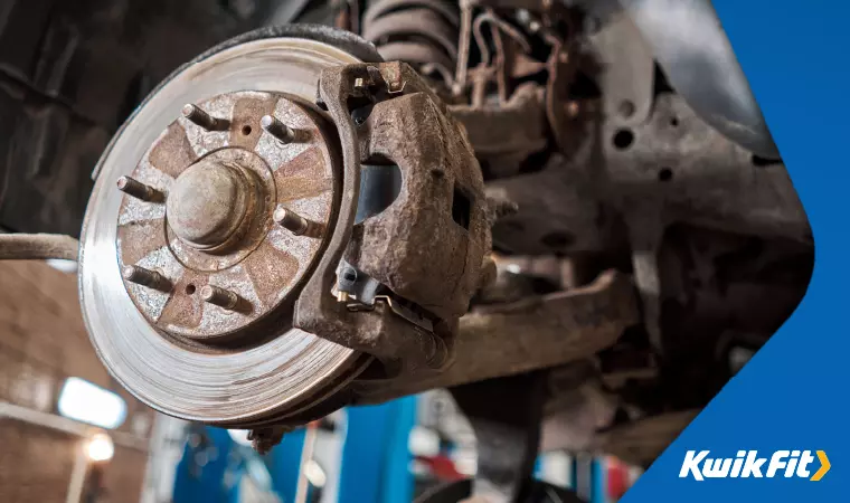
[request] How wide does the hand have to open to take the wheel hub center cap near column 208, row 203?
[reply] 6.2 cm
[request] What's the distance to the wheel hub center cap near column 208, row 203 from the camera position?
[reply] 78.8 cm
